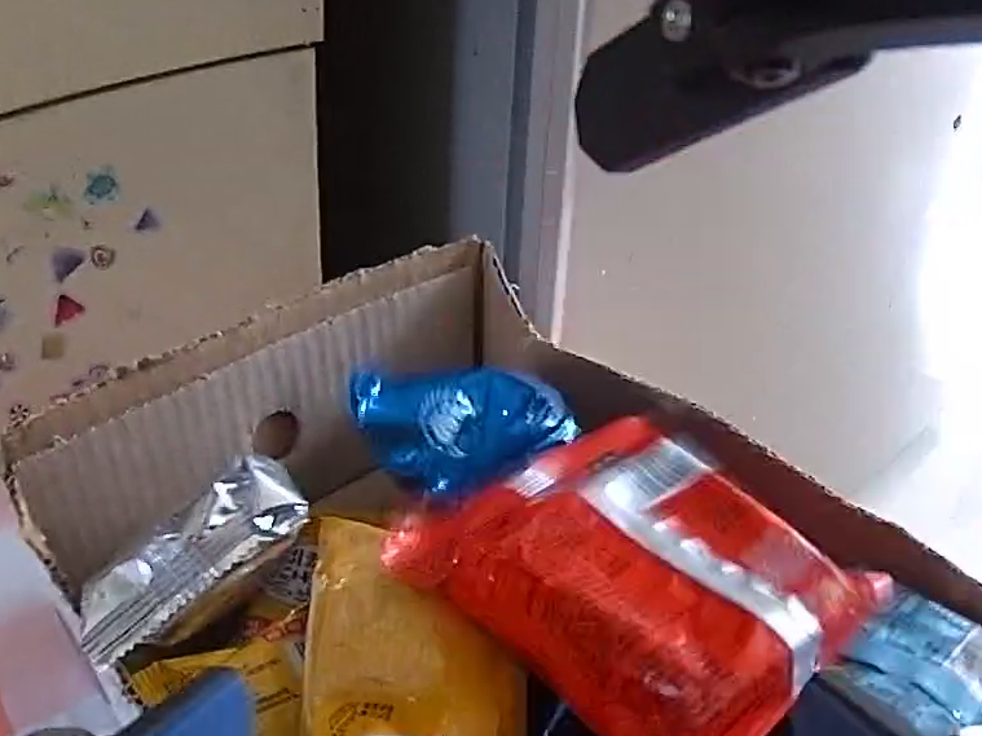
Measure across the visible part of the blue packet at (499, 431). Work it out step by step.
Actual span ≈ 6.4 cm
Opposite edges: (363, 435), (579, 429)
Span in pixels = √((579 − 363)² + (435 − 429)²) = 216 px
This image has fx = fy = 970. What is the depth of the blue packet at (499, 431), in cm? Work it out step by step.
Depth = focal length × actual span / span in pixels = 970 × 6.4 / 216 = 28.7 cm
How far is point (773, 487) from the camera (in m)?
0.293
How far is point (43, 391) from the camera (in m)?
0.387
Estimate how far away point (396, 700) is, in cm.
20.5
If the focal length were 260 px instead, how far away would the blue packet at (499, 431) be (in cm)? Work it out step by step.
Depth = focal length × actual span / span in pixels = 260 × 6.4 / 216 = 7.7 cm
